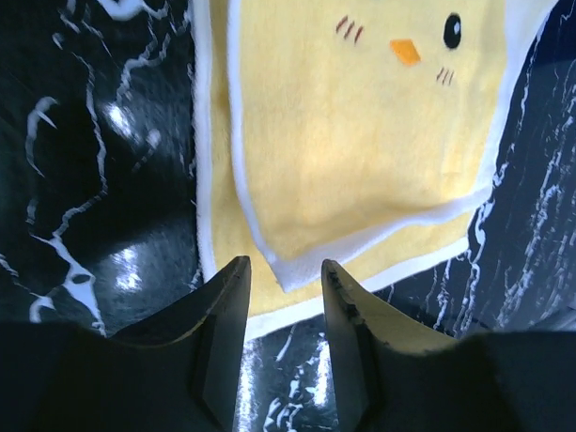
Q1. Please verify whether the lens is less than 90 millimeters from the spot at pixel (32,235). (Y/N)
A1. N.

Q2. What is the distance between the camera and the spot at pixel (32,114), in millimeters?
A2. Roughly 126 millimeters from the viewpoint.

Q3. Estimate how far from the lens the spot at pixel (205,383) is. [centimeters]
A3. Maybe 8 centimeters.

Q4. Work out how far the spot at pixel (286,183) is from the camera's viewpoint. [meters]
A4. Approximately 0.19 meters.

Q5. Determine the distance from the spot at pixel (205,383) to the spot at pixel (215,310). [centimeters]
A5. Around 2 centimeters.

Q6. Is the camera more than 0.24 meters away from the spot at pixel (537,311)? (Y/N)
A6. Y.

